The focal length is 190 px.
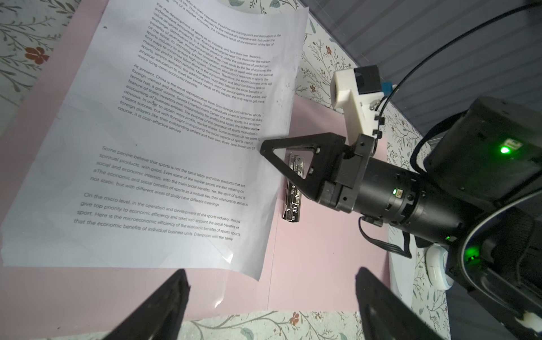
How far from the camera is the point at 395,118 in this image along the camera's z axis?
0.586m

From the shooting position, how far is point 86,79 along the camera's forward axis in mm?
174

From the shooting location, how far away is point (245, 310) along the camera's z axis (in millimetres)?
223

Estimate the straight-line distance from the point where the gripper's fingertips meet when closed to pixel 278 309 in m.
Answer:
0.194

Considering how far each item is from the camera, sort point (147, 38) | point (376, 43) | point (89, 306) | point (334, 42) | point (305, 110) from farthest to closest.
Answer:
point (376, 43), point (334, 42), point (305, 110), point (147, 38), point (89, 306)

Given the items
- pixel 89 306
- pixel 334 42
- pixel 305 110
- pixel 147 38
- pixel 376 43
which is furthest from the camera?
pixel 376 43

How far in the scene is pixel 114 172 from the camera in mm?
175

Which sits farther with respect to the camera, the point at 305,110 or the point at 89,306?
the point at 305,110

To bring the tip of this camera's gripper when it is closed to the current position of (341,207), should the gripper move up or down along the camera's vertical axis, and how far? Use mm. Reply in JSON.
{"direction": "up", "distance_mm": 22}

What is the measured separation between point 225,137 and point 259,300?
193mm

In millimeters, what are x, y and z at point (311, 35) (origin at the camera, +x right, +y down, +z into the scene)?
(84, -262, 397)

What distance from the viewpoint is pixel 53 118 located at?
158 mm

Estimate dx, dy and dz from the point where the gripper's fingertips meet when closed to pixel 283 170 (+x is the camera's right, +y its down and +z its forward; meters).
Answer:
(0.014, -0.050, 0.112)

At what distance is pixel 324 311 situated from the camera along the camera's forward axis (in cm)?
29.4

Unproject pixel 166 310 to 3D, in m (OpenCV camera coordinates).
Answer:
(-0.041, 0.052, 0.075)

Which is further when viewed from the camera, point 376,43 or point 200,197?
point 376,43

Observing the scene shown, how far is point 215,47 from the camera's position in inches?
10.08

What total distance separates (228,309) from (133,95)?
0.235 metres

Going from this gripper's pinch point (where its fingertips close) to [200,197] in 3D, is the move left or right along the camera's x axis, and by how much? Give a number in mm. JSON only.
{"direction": "left", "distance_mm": 78}

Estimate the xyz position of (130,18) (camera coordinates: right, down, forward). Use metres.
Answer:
(-0.151, -0.151, 0.204)

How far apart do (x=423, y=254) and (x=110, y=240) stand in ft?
2.298

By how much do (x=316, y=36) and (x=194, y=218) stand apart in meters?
0.418

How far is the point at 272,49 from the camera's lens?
10.72 inches

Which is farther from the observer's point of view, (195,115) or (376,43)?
(376,43)

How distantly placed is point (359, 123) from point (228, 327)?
9.78 inches

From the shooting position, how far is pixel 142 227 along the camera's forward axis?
0.180 meters

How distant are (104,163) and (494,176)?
1.015ft
